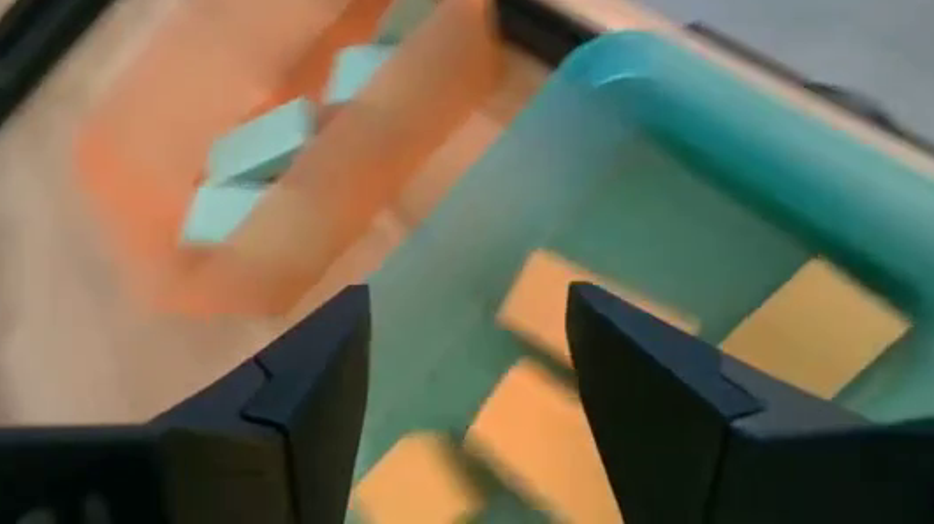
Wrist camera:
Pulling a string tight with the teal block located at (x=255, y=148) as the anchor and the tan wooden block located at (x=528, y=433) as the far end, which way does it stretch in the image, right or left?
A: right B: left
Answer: A
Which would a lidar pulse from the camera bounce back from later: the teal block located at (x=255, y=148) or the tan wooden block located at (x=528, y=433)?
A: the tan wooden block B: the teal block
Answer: B
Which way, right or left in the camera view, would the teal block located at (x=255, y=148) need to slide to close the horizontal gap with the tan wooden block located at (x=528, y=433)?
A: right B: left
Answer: A
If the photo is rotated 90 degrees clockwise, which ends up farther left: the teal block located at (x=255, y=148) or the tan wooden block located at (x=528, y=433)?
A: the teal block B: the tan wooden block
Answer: B
